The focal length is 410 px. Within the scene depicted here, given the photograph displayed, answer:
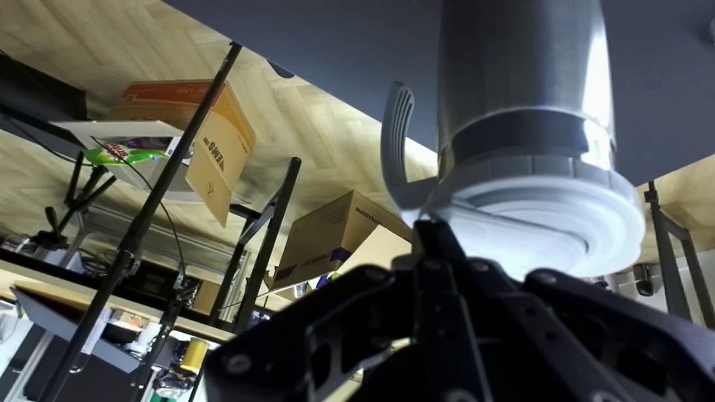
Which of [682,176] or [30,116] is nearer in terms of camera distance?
[682,176]

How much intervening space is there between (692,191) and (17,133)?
2.79 m

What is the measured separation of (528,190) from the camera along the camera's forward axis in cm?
14.5

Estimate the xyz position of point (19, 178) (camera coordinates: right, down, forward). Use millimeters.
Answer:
(-2024, -148, 2444)

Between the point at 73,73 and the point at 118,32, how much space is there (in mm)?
372

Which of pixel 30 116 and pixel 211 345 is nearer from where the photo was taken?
pixel 211 345

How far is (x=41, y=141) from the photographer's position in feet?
5.90

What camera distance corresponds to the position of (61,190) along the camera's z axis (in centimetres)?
249.5

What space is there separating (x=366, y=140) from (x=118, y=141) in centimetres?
87.8

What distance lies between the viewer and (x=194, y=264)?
9.913 ft

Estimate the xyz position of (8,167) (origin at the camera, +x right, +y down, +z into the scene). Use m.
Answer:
(-2.019, -0.203, 2.357)

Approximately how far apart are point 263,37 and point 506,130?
311 mm

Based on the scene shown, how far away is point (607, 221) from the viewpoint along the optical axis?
148 millimetres

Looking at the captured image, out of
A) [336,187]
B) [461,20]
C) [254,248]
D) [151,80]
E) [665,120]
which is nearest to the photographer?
[461,20]

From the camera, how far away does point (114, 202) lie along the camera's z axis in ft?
8.17

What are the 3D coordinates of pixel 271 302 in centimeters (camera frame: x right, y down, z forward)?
(-70.7, 79.5, 327.8)

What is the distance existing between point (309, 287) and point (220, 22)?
1766 mm

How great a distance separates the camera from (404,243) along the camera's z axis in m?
1.71

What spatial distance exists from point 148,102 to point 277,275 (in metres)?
1.00

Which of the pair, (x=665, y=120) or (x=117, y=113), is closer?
(x=665, y=120)

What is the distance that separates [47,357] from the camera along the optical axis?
199.6cm

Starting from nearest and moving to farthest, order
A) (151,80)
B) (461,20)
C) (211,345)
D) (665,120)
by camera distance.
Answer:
(461,20), (665,120), (211,345), (151,80)

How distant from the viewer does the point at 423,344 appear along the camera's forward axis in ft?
0.28
